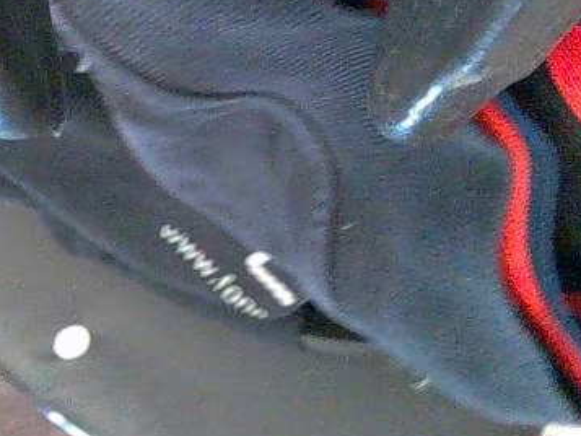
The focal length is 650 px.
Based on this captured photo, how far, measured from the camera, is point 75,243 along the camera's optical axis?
1.280 feet

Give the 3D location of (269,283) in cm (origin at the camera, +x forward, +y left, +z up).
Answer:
(35.0, 1.2, -3.4)

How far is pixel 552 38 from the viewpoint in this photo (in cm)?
7.4

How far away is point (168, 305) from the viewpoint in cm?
42.1

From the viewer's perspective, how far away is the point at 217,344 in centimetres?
41.6

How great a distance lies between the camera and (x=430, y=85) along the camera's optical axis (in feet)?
0.285

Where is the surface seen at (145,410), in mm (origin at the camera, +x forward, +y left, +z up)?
(413, 92, -121)

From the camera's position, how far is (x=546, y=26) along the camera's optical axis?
7.2 centimetres

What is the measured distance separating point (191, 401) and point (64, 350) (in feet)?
0.296

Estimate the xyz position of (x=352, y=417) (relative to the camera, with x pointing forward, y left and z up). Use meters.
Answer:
(0.411, -0.036, -0.119)

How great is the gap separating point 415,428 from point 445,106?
1.171ft

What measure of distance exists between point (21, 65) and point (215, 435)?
364 mm

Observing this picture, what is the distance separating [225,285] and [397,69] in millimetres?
271

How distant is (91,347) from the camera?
420 millimetres

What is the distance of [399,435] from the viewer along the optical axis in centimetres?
41.1

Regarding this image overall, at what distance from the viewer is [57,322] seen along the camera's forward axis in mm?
424
